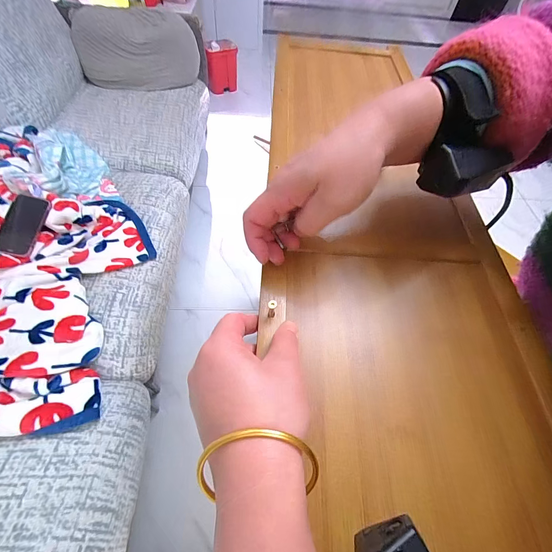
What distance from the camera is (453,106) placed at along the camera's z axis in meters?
0.21

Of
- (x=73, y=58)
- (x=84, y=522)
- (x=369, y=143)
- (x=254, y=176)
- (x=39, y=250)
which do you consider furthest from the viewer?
(x=254, y=176)

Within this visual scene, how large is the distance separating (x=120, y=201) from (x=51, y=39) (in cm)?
82.8

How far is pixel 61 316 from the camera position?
0.67m

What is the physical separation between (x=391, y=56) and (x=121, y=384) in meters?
0.90

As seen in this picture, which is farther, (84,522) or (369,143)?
(84,522)

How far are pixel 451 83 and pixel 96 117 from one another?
140.0 cm

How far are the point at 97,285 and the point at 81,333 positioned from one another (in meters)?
0.16

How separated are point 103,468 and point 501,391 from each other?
71.2 cm

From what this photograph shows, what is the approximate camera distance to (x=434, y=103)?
8.34 inches

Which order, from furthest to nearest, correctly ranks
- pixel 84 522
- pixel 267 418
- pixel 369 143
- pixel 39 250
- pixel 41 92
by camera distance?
pixel 41 92 > pixel 39 250 > pixel 84 522 > pixel 369 143 > pixel 267 418

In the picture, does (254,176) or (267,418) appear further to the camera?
(254,176)

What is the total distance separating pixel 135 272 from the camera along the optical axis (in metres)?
0.84

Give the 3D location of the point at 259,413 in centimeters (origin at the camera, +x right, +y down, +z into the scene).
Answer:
(-0.8, 6.8, 14.6)

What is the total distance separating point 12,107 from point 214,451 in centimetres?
142.2

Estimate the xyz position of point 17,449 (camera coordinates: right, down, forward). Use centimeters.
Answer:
(-50.4, 33.8, 58.1)

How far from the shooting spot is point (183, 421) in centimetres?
108.6

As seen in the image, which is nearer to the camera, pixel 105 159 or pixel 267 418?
pixel 267 418

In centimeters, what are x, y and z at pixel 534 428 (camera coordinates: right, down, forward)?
(18.1, 10.7, 20.7)

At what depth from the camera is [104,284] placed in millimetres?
800

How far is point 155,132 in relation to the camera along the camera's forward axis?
1201 millimetres

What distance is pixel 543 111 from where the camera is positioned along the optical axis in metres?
0.21

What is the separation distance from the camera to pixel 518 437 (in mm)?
205
